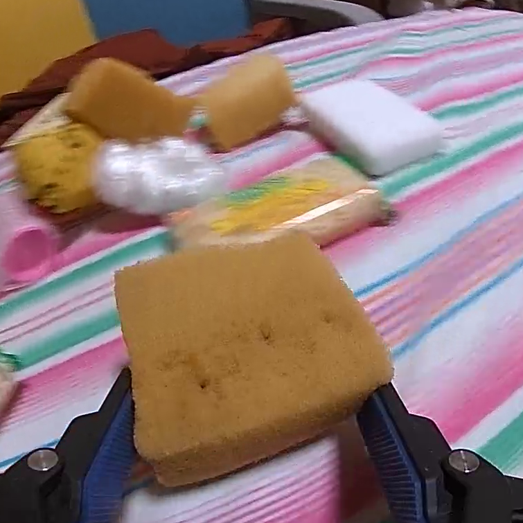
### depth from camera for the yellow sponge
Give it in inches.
4.2 inches

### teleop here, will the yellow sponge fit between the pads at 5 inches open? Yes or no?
Yes

